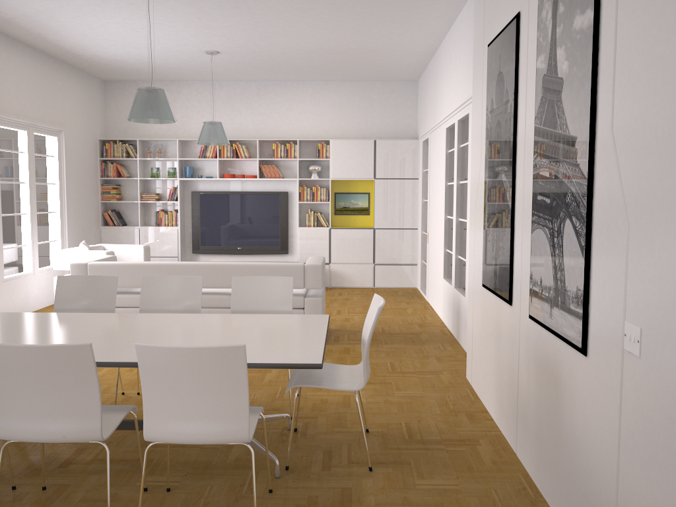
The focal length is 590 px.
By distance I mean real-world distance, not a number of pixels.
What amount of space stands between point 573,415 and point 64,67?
852cm

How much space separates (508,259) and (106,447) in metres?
2.49

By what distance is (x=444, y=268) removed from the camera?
7.26 m

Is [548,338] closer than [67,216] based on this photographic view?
Yes

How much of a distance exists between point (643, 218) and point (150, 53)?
752cm

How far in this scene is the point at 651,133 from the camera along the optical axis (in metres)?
1.98

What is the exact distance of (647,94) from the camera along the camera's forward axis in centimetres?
201

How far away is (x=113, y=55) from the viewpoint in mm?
8187

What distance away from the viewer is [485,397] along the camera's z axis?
4.33 metres

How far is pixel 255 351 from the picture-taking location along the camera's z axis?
3138 millimetres

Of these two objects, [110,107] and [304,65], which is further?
[110,107]

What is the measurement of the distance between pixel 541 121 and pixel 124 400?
11.6 ft

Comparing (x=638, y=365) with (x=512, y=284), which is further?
(x=512, y=284)

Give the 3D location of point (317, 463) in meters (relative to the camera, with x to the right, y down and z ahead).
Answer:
(-0.12, 1.29, 3.41)

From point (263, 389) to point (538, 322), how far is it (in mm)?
2427

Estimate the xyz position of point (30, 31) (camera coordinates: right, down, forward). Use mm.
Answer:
(-3686, -2512, 7005)

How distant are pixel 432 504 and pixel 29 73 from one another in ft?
24.3

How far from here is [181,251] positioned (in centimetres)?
993

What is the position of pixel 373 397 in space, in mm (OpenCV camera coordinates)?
(273, 1209, 4521)

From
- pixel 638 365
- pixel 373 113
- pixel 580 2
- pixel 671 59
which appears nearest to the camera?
pixel 671 59

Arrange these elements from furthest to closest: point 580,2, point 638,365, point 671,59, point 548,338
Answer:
point 548,338 → point 580,2 → point 638,365 → point 671,59

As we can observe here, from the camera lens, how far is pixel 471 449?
11.8 ft

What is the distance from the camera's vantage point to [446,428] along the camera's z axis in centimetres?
394
